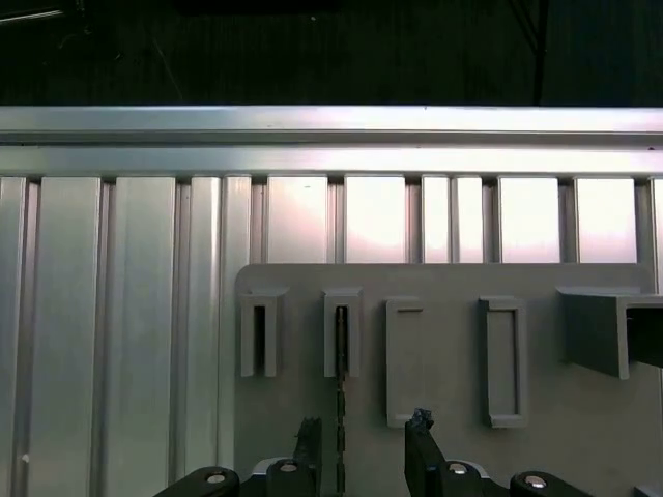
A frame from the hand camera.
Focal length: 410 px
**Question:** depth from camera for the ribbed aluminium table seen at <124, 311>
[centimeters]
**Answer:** 21

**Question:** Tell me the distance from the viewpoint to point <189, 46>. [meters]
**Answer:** 1.02

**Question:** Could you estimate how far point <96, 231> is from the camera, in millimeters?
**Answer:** 209

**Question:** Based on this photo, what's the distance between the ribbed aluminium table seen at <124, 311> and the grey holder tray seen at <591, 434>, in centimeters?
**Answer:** 24

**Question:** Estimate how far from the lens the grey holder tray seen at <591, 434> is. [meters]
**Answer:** 0.20

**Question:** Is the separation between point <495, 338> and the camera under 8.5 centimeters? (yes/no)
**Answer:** no

